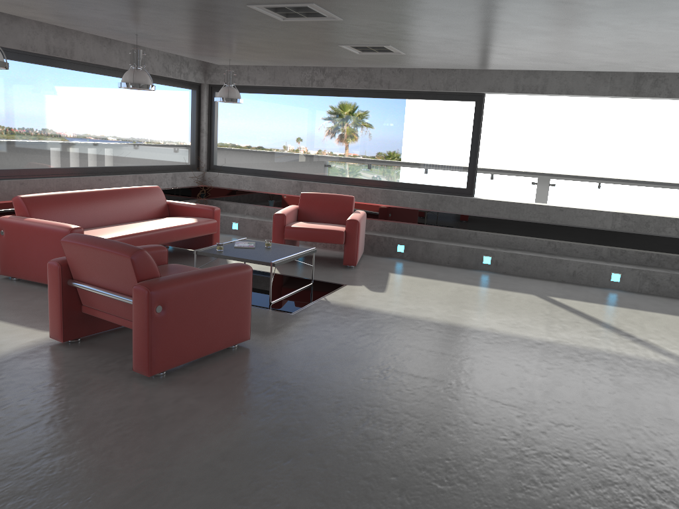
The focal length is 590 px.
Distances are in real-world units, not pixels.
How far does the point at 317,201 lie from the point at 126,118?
122 inches

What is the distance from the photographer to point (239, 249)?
6.48 metres

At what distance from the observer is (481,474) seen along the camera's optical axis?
10.2ft

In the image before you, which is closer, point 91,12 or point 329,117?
point 91,12

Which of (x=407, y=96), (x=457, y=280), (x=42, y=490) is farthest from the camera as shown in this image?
(x=407, y=96)

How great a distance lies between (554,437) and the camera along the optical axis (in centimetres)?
357

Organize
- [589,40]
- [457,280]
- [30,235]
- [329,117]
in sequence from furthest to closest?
[329,117] → [457,280] → [30,235] → [589,40]

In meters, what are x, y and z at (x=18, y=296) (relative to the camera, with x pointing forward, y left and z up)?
(5.68, 3.09, -0.41)

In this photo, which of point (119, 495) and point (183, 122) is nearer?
point (119, 495)

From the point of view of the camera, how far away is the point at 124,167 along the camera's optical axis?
8.69 m

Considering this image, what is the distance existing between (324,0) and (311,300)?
308 centimetres

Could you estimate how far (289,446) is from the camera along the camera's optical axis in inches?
129

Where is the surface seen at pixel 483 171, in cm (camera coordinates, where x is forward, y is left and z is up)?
(1076, -263, 152)

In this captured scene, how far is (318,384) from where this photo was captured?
410 centimetres

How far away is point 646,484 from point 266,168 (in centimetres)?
796

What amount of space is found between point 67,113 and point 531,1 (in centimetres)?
617

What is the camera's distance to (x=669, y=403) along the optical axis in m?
4.17

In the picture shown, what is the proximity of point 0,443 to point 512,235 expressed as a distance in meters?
6.97

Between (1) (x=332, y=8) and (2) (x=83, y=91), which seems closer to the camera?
(1) (x=332, y=8)

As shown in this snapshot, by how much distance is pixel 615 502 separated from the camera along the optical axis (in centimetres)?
294

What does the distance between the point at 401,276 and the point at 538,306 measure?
177cm

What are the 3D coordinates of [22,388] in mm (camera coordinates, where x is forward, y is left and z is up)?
(3752, 2024, -857)

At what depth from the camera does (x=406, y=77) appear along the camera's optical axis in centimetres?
868
